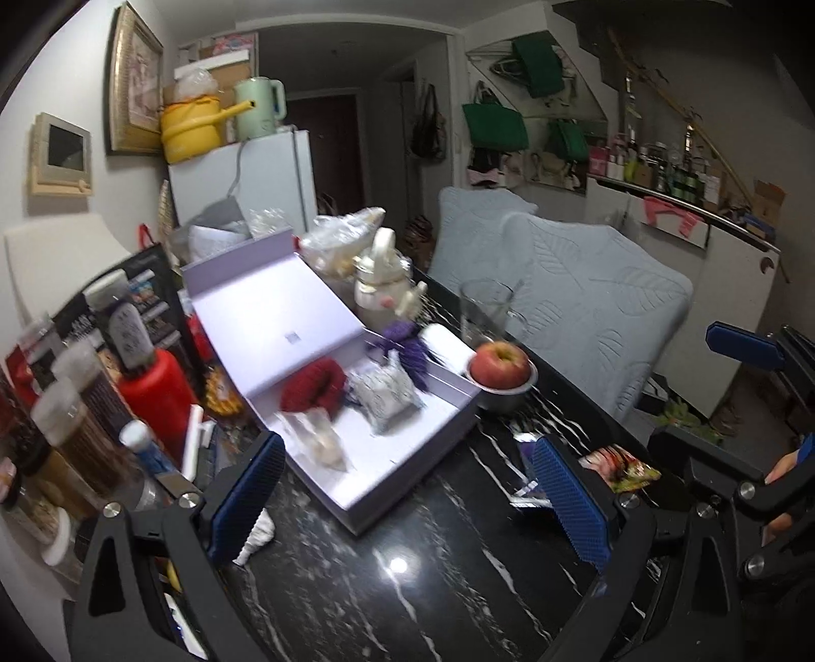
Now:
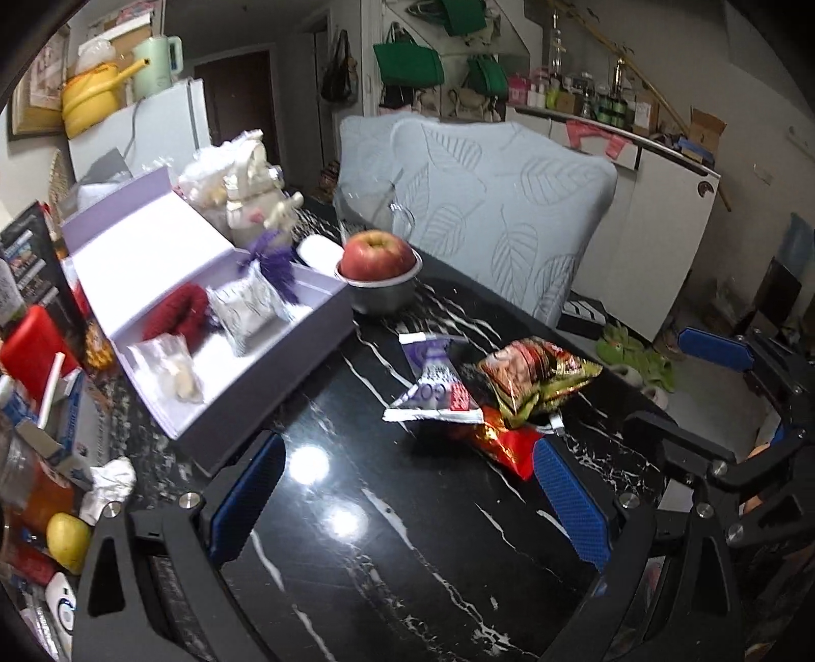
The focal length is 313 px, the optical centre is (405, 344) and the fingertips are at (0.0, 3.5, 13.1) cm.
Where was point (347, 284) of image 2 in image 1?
[480, 389]
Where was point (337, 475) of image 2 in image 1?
[465, 539]
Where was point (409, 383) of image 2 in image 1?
[522, 474]
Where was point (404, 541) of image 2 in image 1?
[509, 588]
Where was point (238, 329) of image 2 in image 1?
[382, 413]
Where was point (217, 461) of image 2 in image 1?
[363, 522]
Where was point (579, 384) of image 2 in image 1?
[643, 484]
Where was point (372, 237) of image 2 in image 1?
[500, 348]
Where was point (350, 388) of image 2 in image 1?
[474, 473]
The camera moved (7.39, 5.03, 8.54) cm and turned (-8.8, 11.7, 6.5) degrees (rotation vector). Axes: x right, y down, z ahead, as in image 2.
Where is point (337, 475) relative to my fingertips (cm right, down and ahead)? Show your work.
Match in image 1: (465, 539)
Lens distortion: too large to triangulate
Depth by eye: about 22.2 cm
Right of the camera: about -5.3 cm
Down from the camera: about 10.1 cm
Offset = (right, down, depth) - fingertips = (-5.3, 10.1, 22.2) - (0.0, 3.5, 13.1) = (-5.3, 6.6, 9.1) cm
Between the fingers? no
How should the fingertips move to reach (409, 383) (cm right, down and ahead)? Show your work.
Match in image 1: (522, 474)
Lens distortion: too large to triangulate
Depth by eye: about 28.8 cm
Right of the camera = (x - centre x) * depth / focal length = (409 - 405) * 28.8 / 313 = 0.4 cm
Down from the camera = (y - centre y) * depth / focal length = (383 - 344) * 28.8 / 313 = 3.6 cm
Offset = (right, down, depth) - fingertips = (0.4, 3.6, 28.8) - (0.0, 3.5, 13.1) = (0.4, 0.1, 15.7) cm
Between the fingers? no
